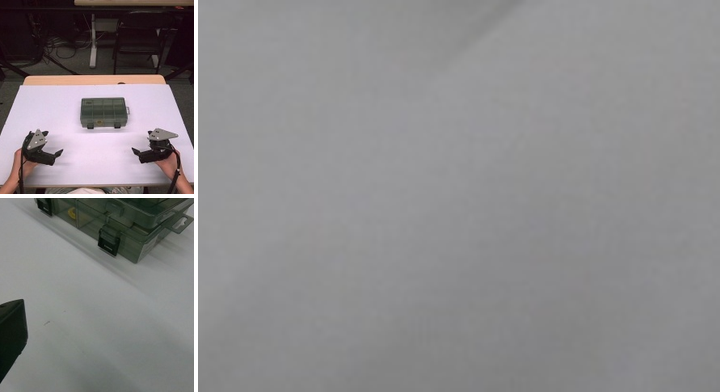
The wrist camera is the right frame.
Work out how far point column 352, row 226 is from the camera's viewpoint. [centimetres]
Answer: That's 17.0 cm.
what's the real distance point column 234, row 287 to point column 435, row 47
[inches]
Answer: Close to 3.0 in.
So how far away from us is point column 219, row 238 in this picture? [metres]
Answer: I'd say 0.171 m.
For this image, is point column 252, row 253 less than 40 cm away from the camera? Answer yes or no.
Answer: Yes.
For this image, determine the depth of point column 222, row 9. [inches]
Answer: Depth: 8.5 in.
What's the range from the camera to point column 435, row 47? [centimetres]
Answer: I'd estimate 20.1 cm.
